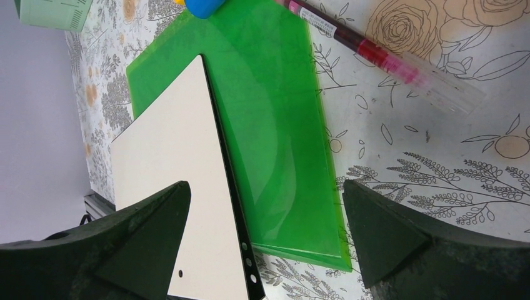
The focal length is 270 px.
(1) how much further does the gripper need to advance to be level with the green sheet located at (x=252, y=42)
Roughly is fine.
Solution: The green sheet located at (x=252, y=42) is 13 cm ahead.
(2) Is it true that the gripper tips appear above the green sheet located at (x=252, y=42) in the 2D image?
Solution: No.
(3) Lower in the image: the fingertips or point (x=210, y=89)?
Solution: The fingertips are lower in the image.
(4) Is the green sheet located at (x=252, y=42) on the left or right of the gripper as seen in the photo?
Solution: Pretty sure it's left.
